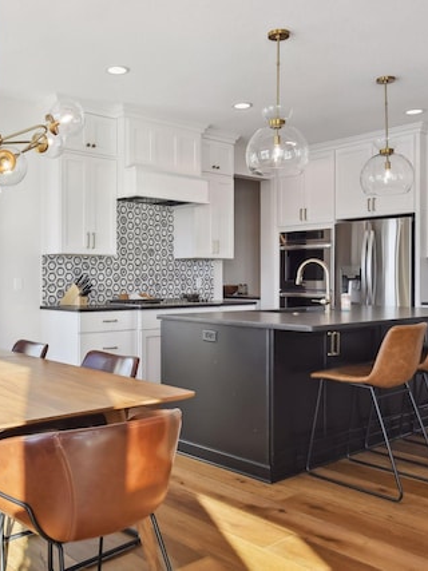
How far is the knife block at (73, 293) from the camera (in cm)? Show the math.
Edge pixels: (59, 299), (88, 299)
True size ≈ 25.4 cm
Size in pixels = 88 - 59 = 29 px
Focal length ≈ 590 px
Distance from the camera = focal length · true size / size in pixels = 590 · 25.4 / 29 = 516.8 cm
